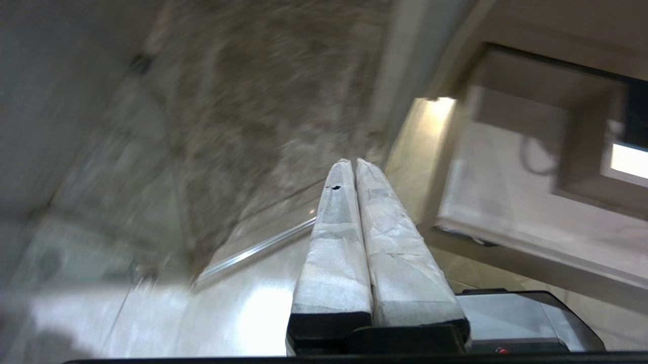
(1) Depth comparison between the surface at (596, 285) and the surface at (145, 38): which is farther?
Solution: surface at (145, 38)
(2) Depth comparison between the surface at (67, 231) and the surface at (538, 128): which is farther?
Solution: surface at (67, 231)
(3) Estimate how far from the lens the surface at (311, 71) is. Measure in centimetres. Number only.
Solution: 100.5
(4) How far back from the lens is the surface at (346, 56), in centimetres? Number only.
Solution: 102.0
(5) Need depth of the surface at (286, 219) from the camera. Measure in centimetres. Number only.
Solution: 89.3
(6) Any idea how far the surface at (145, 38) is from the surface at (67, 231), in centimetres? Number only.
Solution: 62.5
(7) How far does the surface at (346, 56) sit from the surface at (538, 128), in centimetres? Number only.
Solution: 57.1
